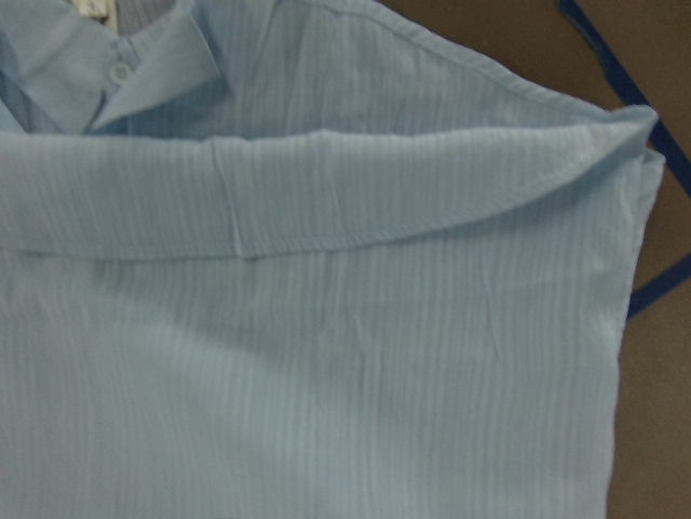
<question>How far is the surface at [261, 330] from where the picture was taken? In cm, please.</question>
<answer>Roughly 27.7cm</answer>
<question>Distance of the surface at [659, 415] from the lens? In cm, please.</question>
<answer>Roughly 26.3cm</answer>
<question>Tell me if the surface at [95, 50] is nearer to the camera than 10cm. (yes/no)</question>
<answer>No</answer>
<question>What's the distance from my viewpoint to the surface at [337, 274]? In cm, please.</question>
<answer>Roughly 27.2cm</answer>
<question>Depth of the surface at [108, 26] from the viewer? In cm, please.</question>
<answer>Roughly 27.2cm</answer>
